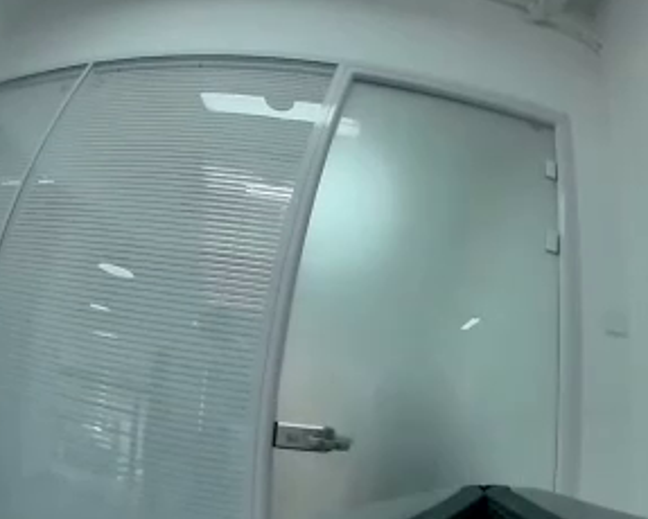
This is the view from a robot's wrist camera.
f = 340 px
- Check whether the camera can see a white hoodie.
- Nope
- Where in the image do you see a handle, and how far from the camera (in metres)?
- (308, 438), 0.892 m
